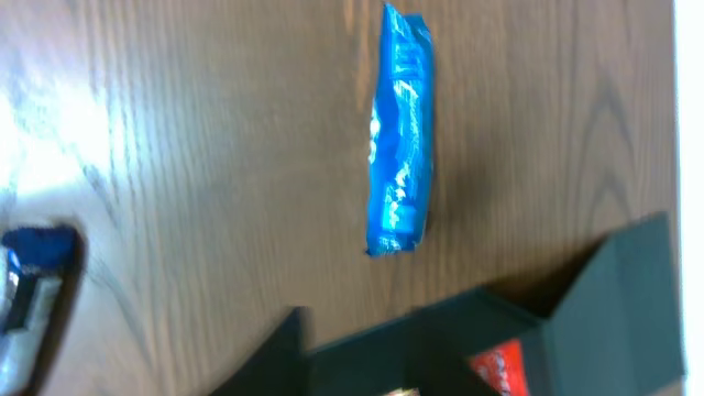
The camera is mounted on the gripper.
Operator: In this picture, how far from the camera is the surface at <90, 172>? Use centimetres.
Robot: 24.0 centimetres
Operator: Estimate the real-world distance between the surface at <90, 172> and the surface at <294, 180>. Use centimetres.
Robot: 13.7 centimetres
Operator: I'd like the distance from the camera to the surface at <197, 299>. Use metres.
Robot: 0.266 metres
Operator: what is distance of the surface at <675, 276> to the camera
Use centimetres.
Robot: 39.4 centimetres
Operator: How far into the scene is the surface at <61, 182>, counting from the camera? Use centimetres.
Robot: 23.6 centimetres
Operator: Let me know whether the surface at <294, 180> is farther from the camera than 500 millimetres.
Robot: no
